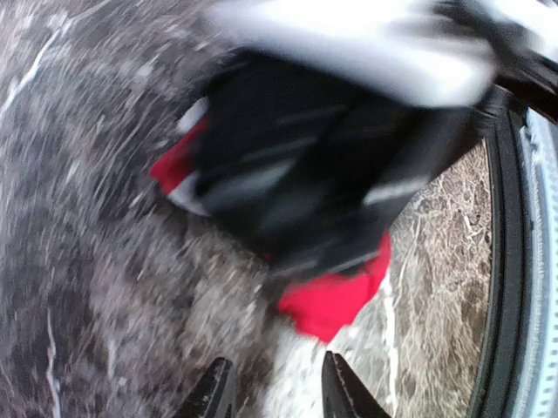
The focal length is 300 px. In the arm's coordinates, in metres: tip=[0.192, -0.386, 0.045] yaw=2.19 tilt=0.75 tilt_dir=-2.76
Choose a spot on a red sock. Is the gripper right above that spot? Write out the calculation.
Red sock: pixel (336, 300)
Going straight down, the gripper lands at: (262, 353)
Offset right in the picture ≈ 0.025 m
Offset up in the picture ≈ 0.024 m
Picture right, in the arm's axes = (cos(yaw), sin(yaw)) = (cos(2.19), sin(2.19)) = (-0.580, 0.814)
Picture up, in the arm's axes = (-sin(yaw), cos(yaw)) = (-0.814, -0.580)
Move = offset right · picture right + offset up · picture up = 0.025 · (-0.580, 0.814) + 0.024 · (-0.814, -0.580) = (-0.034, 0.006) m
Target = tip + move = (0.192, -0.386) + (-0.034, 0.006) = (0.158, -0.380) m
Distance to move = √((-0.034)² + 0.006²) = 0.035 m
Lined up (within 0.02 m)? 0.035 ≥ 0.02, so no
